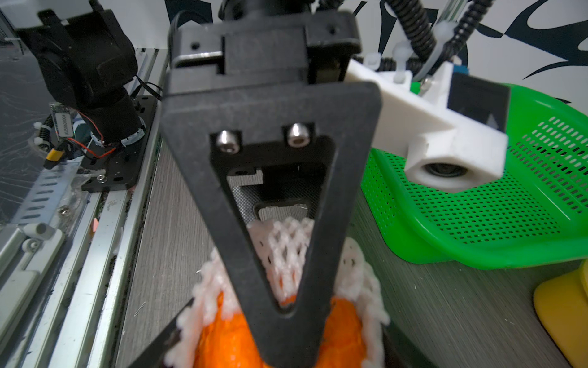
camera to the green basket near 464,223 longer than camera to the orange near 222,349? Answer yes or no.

Yes

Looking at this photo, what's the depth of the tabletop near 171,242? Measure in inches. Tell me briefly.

Measured from the camera, the tabletop near 171,242 is 9.3 inches away.

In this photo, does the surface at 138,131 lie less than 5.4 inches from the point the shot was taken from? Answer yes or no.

No

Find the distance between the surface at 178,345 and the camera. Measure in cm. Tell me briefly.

Relative to the camera, the surface at 178,345 sits at a depth of 6.1 centimetres.

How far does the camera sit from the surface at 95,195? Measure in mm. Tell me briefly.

The depth of the surface at 95,195 is 254 millimetres.

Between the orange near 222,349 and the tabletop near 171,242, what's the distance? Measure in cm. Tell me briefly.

The straight-line distance between the orange near 222,349 and the tabletop near 171,242 is 21.6 centimetres.

